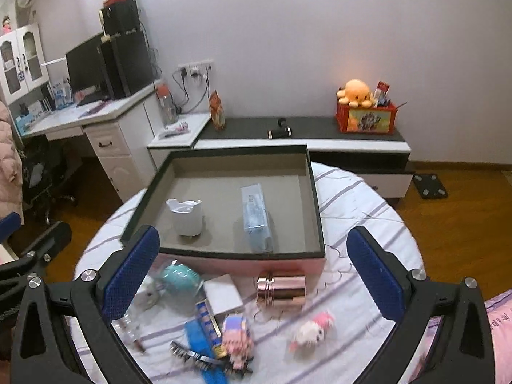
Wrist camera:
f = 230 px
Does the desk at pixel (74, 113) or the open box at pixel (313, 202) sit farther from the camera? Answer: the desk
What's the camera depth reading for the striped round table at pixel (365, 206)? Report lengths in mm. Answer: ~337 millimeters
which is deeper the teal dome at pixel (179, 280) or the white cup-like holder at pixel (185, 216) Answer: the white cup-like holder
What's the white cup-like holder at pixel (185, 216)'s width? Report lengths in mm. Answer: ~46 millimeters
